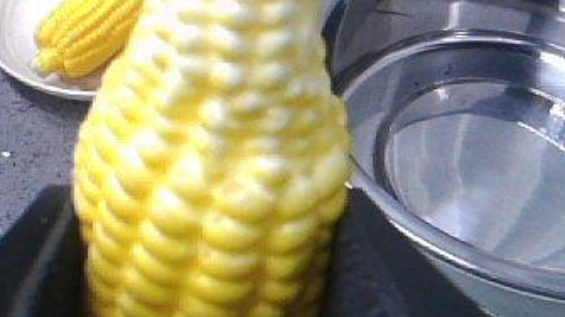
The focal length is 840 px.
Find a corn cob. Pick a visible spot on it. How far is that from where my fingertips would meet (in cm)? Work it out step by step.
Where the fingertips would meet: at (204, 247), depth ≈ 12.0 cm
Corn cob: at (213, 157), depth ≈ 9.6 cm
Ahead = object depth − fingertip depth = 9.6 − 12.0 = -2.4 cm
Right of the fingertips ≈ 0.1 cm
Down from the fingertips ≈ -1.6 cm
Straight-line distance = √(ahead² + right² + down²) = √((-2.4)² + 0.1² + (-1.6)²) = 2.9 cm
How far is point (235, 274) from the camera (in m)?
0.097
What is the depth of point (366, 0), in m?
0.459
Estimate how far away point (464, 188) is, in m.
0.469
